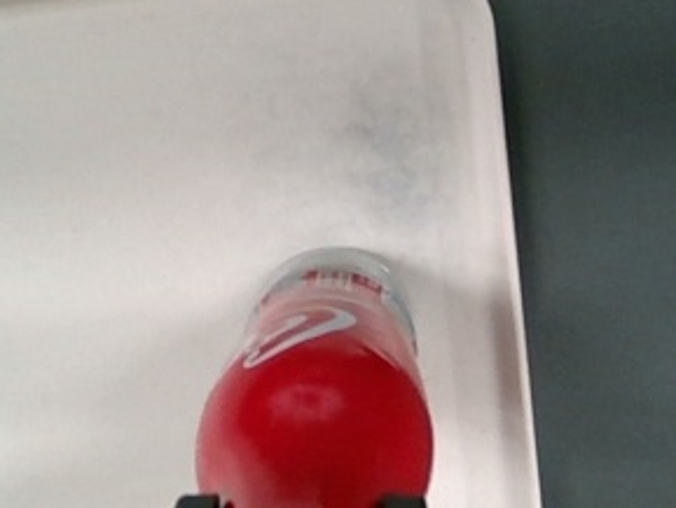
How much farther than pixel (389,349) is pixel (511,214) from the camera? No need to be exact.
The depth of pixel (511,214) minus the depth of pixel (389,349) comes out to 10 cm.
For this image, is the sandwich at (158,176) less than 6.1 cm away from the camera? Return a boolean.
I don't see a sandwich.
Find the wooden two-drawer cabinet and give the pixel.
I can't tell, because I don't see any wooden two-drawer cabinet.
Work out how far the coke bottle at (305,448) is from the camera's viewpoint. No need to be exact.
In camera coordinates, the coke bottle at (305,448) has a depth of 15 cm.
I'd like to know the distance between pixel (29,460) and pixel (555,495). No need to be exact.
Between pixel (29,460) and pixel (555,495), the distance is 18 cm.
